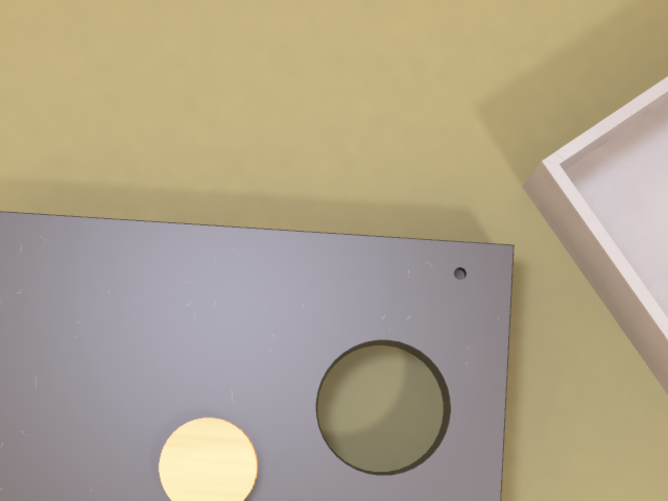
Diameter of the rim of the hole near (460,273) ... 0.5 centimeters
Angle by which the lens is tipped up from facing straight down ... 7°
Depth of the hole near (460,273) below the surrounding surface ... 0.8 centimeters
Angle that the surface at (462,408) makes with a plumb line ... 90°
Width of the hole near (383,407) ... 5.3 centimeters
